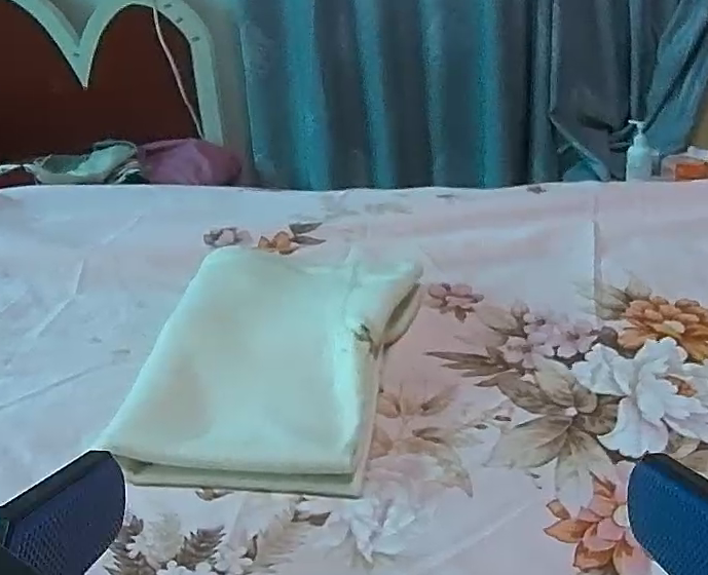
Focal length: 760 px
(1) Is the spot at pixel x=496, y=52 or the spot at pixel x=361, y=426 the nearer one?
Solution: The spot at pixel x=361, y=426
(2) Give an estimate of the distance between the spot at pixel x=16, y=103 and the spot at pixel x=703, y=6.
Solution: 1.88m
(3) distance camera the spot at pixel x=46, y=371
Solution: 0.60m
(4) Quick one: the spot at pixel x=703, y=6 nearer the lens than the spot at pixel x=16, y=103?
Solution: Yes
